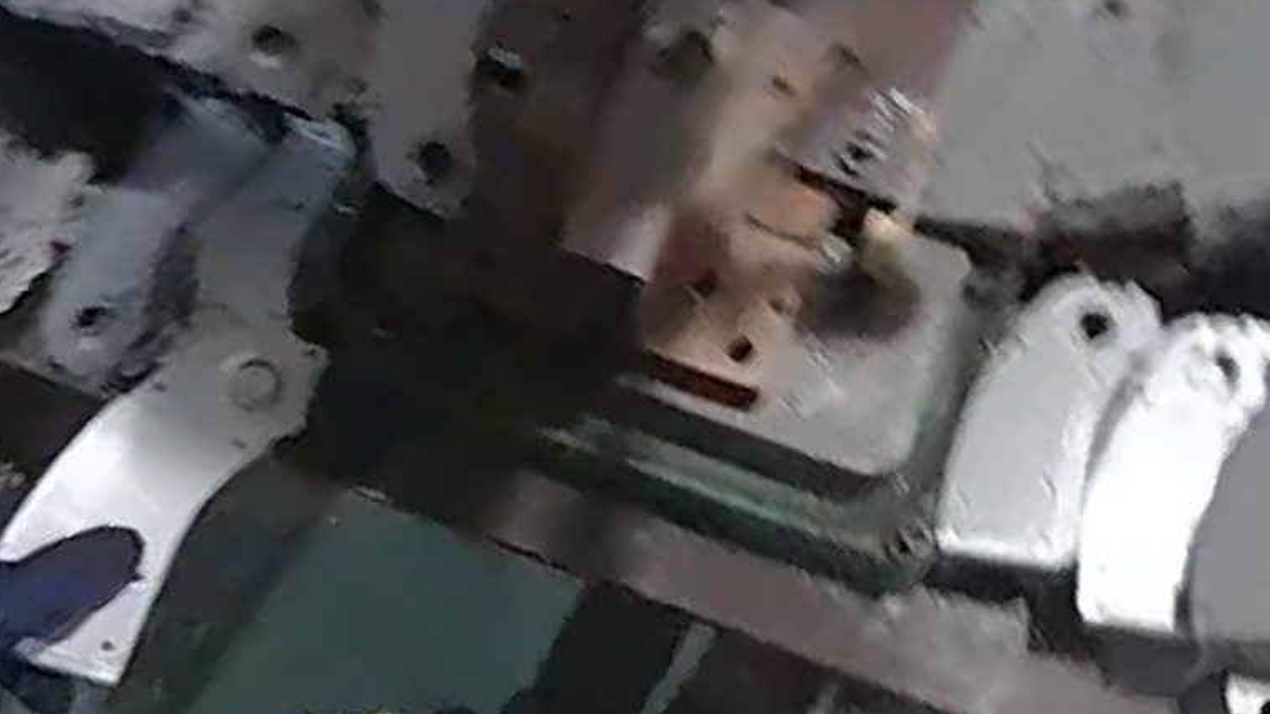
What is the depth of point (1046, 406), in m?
0.650
